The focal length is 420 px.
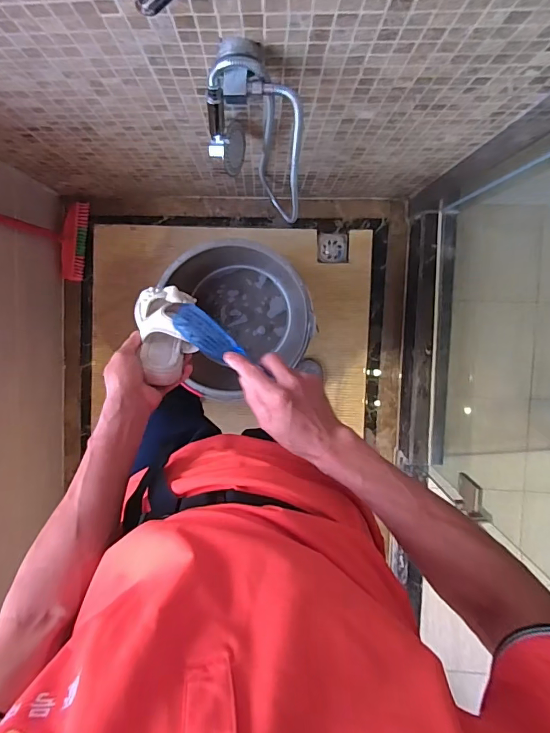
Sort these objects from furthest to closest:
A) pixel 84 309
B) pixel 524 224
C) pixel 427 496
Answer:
pixel 84 309, pixel 524 224, pixel 427 496

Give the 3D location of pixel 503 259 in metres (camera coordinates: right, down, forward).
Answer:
(0.627, -0.304, 1.210)

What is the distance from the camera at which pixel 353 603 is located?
0.978ft

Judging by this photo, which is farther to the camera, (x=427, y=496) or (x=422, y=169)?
(x=422, y=169)

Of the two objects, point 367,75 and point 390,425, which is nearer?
point 367,75

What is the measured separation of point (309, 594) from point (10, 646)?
0.766ft

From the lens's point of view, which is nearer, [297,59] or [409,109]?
[297,59]

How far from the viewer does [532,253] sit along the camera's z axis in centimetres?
121.5

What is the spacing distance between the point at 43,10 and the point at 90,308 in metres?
0.97

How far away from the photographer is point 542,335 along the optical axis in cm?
128.2

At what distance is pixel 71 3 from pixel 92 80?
0.522ft

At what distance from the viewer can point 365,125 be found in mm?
732

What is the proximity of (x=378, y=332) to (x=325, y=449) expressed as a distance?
912 millimetres

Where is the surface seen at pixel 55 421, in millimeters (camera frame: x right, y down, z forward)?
(-678, 165, 1255)

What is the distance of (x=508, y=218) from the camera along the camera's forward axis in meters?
1.15

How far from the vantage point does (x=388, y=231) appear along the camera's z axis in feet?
4.13

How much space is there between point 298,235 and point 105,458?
1.00m

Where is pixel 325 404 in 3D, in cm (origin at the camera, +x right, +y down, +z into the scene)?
(5.8, 4.3, 51.9)

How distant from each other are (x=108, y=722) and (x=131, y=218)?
131.0 centimetres

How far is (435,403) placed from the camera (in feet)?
4.04

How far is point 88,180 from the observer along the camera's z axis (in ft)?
3.40

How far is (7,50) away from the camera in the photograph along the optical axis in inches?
19.03

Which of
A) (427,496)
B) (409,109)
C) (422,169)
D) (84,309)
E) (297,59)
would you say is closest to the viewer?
(427,496)
